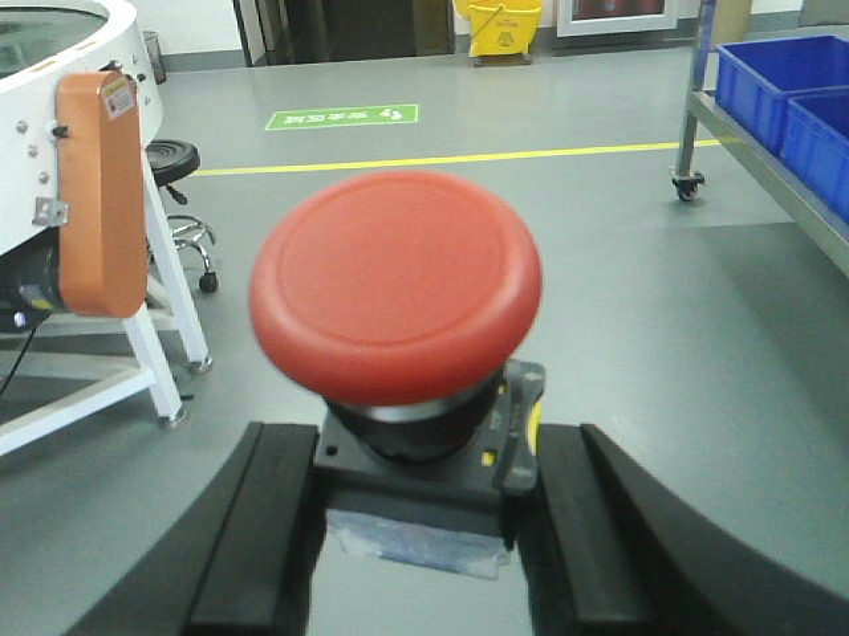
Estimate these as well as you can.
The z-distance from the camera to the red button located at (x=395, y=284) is 89 mm.
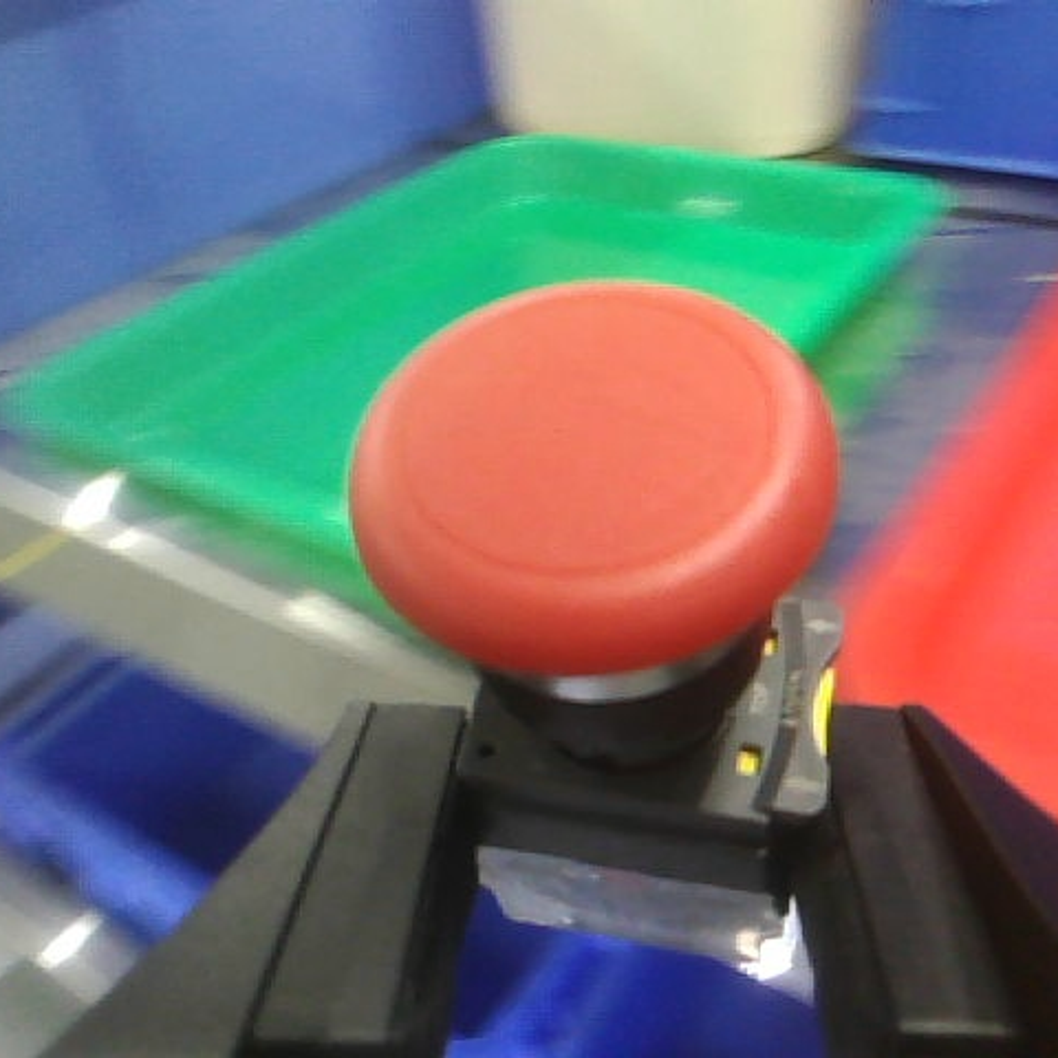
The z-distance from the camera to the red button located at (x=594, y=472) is 78 mm.
